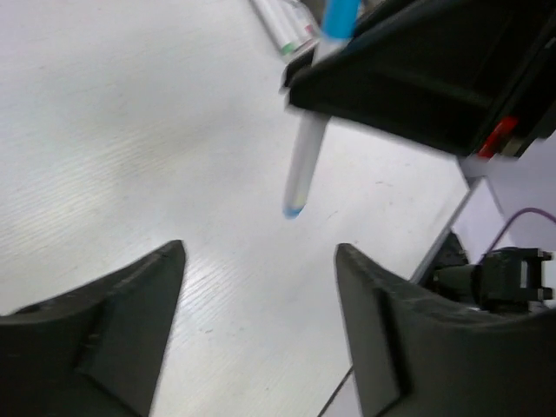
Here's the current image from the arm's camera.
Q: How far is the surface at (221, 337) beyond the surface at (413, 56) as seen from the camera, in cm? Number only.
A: 17.7
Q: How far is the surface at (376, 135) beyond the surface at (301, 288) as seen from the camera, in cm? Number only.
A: 12.5
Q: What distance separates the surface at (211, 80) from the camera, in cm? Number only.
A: 34.7
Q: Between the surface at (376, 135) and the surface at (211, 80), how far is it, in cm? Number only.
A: 26.3
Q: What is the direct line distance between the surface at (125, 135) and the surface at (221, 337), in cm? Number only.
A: 19.6
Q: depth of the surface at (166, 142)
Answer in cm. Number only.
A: 30.8
